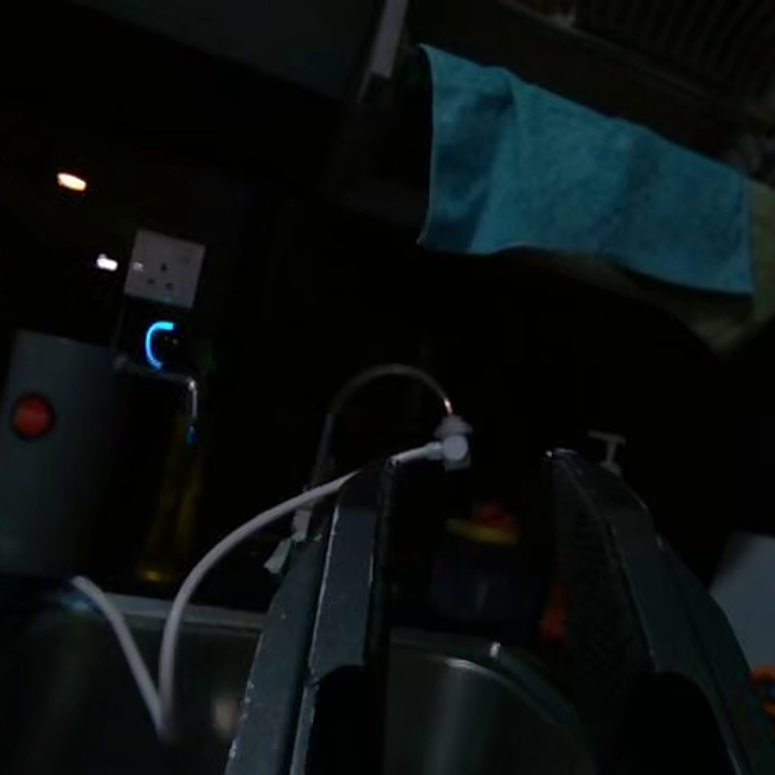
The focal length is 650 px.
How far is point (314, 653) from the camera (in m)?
0.068
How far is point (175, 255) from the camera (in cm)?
76.1
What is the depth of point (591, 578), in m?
0.085
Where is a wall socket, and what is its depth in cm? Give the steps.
Position in the image: (162, 275)
Opposite edges: (131, 261), (199, 276)
Size in pixels = √((199 - 131)² + (276 - 261)²) = 70 px
True size ≈ 7.7 cm
Distance from the camera = focal length · true size / size in pixels = 650 · 7.7 / 70 = 71.5 cm
